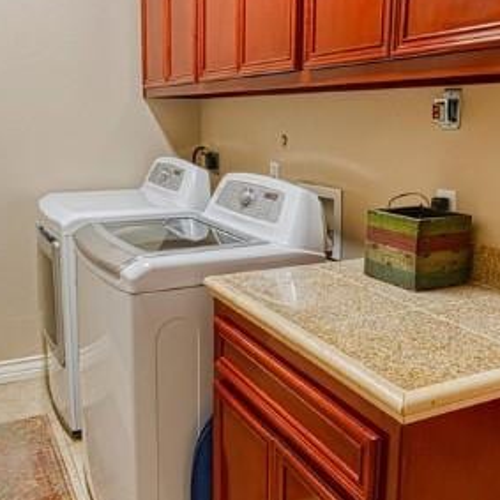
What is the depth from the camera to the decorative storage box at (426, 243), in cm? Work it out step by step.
Edges: (364, 248), (474, 248)
True span across the view ~ 26.2 cm
Span in the image = 474 - 364 = 110 px
Focal length ~ 580 px
Distance from the camera = focal length * true span / span in the image = 580 * 26.2 / 110 = 138.1 cm
